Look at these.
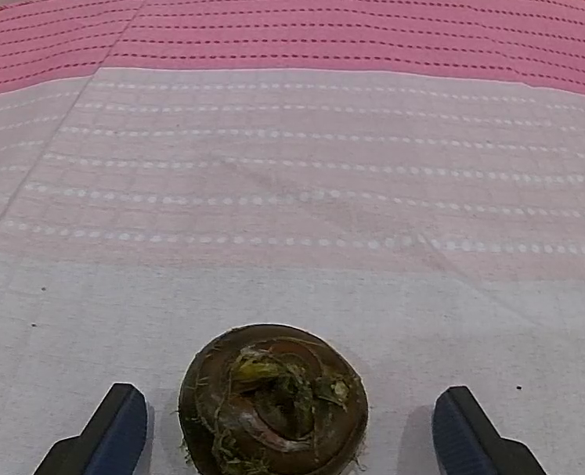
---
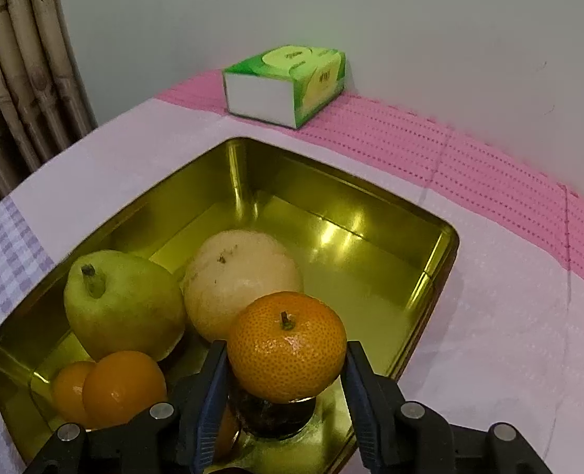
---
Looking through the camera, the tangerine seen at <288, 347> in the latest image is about 0.095 metres away.
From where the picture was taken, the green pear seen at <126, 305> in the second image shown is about 0.126 metres away.
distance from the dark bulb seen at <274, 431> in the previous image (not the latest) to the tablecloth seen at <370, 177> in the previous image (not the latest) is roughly 0.109 metres
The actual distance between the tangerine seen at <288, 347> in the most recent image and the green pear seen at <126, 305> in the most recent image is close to 0.079 metres.
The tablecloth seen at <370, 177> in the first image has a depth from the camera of 0.176 metres.
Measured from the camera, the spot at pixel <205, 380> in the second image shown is 0.087 metres away.
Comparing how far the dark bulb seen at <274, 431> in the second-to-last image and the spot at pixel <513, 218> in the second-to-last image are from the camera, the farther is the spot at pixel <513, 218> in the second-to-last image.
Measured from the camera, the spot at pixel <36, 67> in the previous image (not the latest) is 0.246 metres away.
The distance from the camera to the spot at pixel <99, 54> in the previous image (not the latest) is 0.246 metres.
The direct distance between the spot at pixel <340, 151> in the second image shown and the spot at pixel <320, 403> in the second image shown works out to 0.233 metres.
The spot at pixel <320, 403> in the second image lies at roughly 0.149 metres from the camera.
